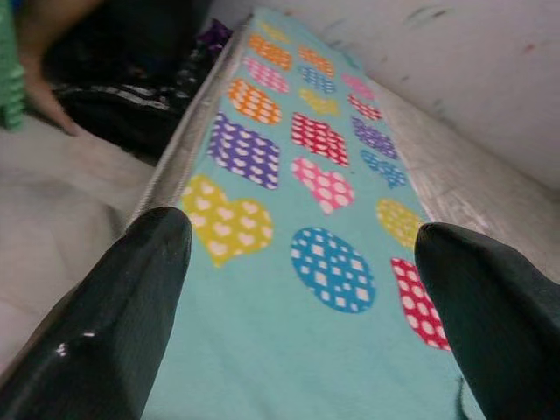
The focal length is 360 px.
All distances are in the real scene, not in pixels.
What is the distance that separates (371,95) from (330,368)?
1006 mm

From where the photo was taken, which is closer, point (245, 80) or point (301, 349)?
point (301, 349)

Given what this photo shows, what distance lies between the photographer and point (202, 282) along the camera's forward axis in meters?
0.34

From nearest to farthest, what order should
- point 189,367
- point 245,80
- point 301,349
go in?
point 189,367 → point 301,349 → point 245,80

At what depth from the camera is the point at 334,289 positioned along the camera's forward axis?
0.43m

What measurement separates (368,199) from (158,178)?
1.188 feet

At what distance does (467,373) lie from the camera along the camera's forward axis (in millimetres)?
79

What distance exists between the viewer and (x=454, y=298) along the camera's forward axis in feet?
0.27

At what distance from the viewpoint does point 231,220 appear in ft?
1.39

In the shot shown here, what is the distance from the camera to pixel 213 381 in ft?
0.92

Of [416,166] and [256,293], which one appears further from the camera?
[416,166]

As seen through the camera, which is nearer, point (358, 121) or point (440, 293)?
point (440, 293)

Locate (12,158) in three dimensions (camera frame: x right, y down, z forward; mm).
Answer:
(-632, -119, 827)

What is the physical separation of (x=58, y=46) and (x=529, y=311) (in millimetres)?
1194

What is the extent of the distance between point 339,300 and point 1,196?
0.78m

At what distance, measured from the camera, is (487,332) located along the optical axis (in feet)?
0.23

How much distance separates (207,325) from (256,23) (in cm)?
96.3

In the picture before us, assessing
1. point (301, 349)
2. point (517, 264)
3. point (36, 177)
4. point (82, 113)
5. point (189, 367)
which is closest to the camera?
point (517, 264)

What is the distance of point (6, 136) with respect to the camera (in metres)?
0.85

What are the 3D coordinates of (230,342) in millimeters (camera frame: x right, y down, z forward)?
(-48, 116, 313)

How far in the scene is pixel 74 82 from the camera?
97.7 cm

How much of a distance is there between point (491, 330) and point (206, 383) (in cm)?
25.6

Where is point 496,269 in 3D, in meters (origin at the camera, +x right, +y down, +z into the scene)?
(0.042, 0.012, 0.071)
